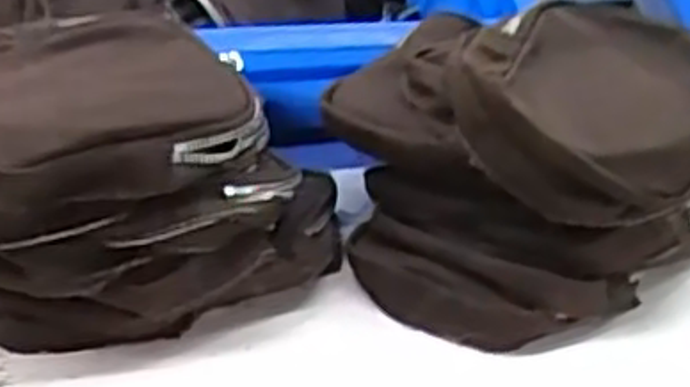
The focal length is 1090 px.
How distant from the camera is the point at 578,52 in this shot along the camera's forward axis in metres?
0.569

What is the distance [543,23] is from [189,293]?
0.240 metres

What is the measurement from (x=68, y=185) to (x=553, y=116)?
23.1 cm

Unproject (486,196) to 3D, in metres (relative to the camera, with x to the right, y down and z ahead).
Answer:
(0.068, 0.001, 0.520)

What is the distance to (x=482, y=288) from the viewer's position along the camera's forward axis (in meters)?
0.503

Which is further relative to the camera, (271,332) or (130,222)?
(271,332)

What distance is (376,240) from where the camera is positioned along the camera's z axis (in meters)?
0.545

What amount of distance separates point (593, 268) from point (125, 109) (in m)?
0.232

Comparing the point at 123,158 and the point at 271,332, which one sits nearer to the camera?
the point at 123,158

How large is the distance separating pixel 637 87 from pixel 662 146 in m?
0.049

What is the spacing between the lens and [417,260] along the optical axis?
52.2 cm

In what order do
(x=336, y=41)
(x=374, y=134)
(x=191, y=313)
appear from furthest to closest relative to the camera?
(x=336, y=41)
(x=374, y=134)
(x=191, y=313)

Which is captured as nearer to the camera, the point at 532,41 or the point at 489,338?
the point at 489,338

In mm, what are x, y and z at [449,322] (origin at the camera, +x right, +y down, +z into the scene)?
(48, 60, 506)

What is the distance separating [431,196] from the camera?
54.0cm

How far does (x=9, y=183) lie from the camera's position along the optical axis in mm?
419

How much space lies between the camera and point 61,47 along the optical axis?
505mm

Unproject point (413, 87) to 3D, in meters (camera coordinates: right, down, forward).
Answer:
(0.034, -0.053, 0.546)

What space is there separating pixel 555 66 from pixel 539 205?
9.0 centimetres

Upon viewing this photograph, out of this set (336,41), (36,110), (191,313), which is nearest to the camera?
(36,110)

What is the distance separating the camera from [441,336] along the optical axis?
50.9 cm

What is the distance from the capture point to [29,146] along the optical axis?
1.369ft

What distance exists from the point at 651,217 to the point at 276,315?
184 mm
